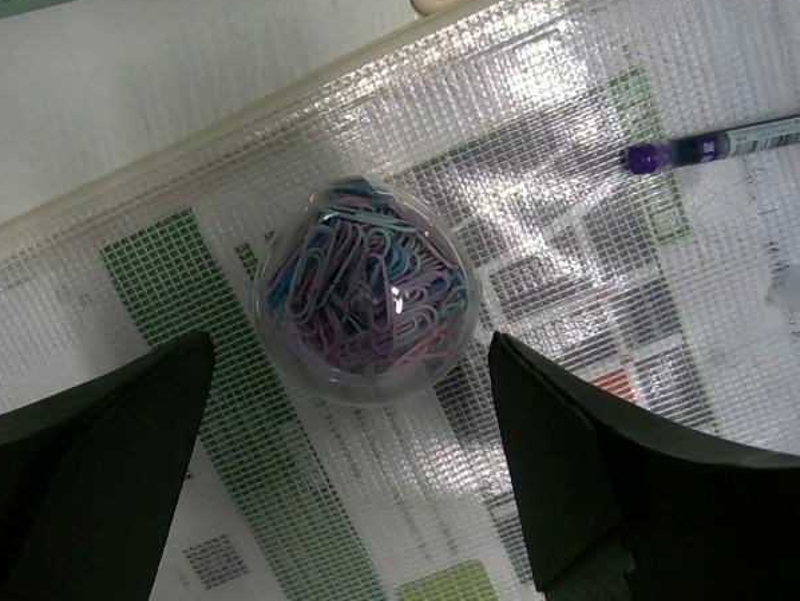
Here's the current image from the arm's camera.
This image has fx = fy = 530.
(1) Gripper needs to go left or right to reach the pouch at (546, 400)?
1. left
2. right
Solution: 2. right
